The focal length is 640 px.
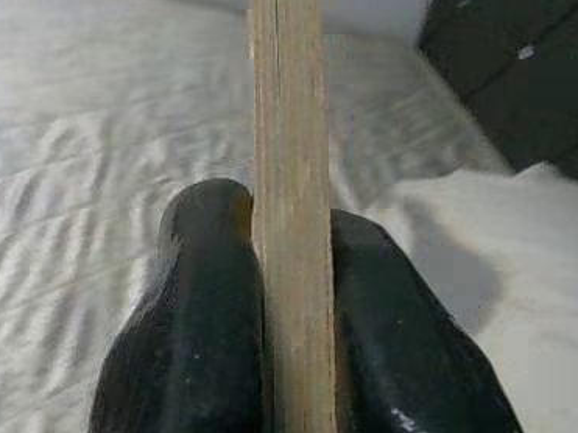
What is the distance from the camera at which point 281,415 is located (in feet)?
0.224

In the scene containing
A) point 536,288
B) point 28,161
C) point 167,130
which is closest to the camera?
point 536,288

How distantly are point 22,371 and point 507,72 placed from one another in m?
0.921

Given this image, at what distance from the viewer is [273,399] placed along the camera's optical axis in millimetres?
69

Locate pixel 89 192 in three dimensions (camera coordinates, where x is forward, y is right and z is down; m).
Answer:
(0.733, -0.236, -0.029)

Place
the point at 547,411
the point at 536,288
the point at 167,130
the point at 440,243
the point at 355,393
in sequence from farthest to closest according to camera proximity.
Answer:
the point at 167,130 > the point at 440,243 > the point at 536,288 > the point at 547,411 > the point at 355,393

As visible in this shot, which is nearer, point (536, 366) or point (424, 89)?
point (536, 366)

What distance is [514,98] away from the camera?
107.8 cm

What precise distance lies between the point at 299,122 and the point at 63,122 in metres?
0.828

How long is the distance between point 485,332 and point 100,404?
1.691 feet

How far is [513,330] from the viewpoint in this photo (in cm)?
52.9

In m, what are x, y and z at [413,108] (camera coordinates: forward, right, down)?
(1.188, 0.227, -0.201)

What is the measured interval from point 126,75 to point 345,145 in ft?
1.206

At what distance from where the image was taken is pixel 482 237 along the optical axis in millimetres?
624

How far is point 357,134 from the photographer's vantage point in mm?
1042

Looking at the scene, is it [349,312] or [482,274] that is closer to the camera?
[349,312]

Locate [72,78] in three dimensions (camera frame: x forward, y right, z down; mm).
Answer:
(942, -334, -212)

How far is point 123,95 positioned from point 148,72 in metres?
0.106

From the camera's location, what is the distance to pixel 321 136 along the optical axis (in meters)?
0.079

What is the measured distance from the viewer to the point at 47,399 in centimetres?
50.4

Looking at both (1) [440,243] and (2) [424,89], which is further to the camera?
(2) [424,89]

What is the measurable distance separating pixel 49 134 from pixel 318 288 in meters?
0.809

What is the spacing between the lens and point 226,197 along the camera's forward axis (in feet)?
0.300
